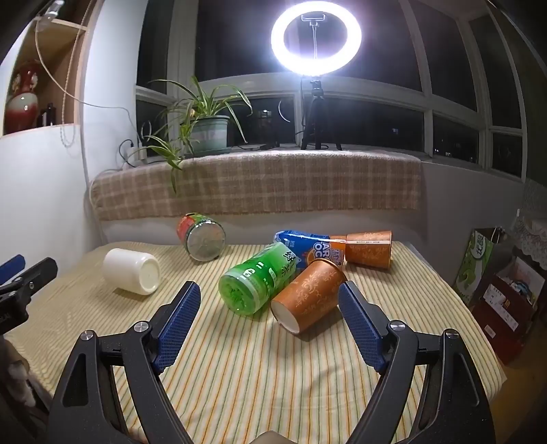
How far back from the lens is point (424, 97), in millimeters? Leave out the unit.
899
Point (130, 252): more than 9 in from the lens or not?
Yes
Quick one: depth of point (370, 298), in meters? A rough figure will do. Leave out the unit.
0.28
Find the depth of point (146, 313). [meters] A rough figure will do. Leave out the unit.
0.26
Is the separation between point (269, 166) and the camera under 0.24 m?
No
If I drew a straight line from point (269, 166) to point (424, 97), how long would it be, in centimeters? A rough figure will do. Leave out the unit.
134
